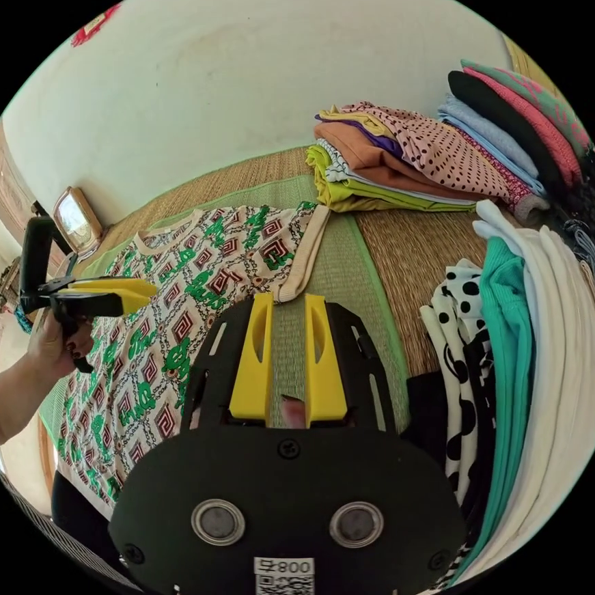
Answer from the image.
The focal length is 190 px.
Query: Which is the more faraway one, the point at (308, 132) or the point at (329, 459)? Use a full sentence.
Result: As for the point at (308, 132) and the point at (329, 459), the farther away is the point at (308, 132).
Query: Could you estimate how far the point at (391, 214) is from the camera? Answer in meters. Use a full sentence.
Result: The point at (391, 214) sits 0.266 m from the camera.
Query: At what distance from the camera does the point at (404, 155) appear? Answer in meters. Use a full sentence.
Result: In camera coordinates, the point at (404, 155) has a depth of 0.164 m.
